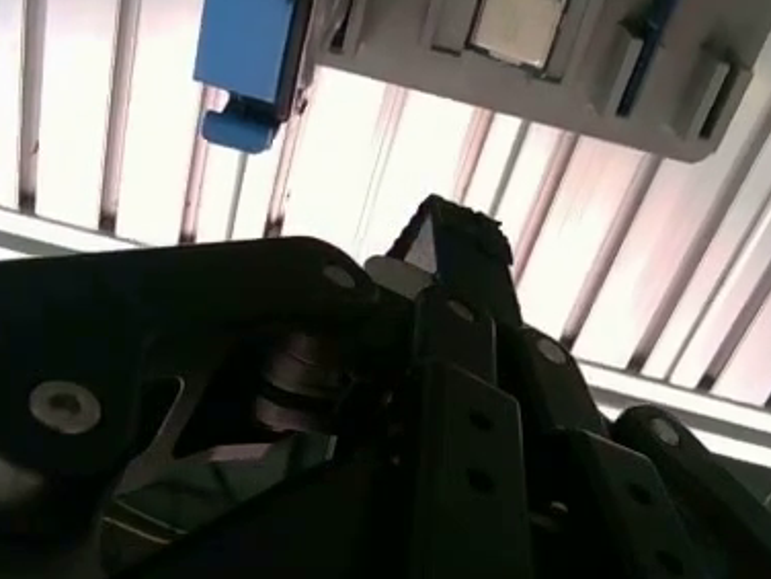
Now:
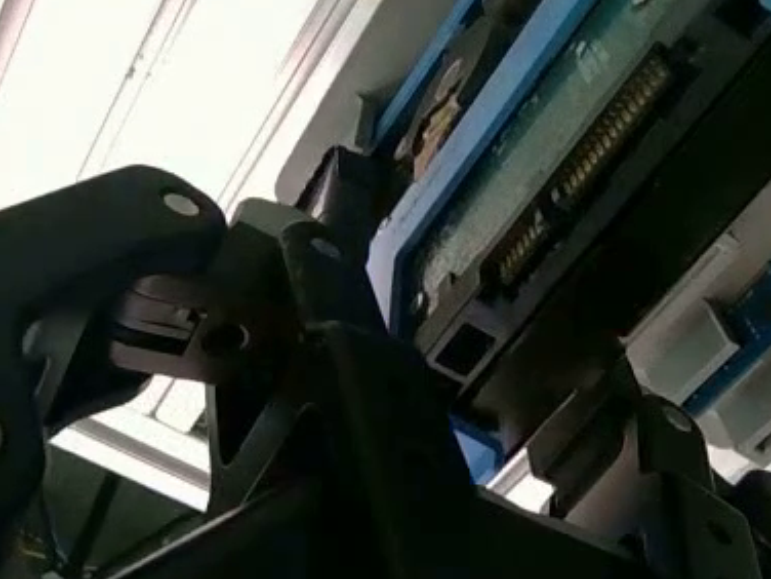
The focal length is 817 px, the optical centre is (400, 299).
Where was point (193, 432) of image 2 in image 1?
hidden
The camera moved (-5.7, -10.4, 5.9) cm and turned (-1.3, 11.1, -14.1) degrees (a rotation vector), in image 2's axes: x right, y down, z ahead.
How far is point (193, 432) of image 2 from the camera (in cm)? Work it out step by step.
Match in image 1: hidden, so can't triangulate
Estimated depth ≈ 33.4 cm
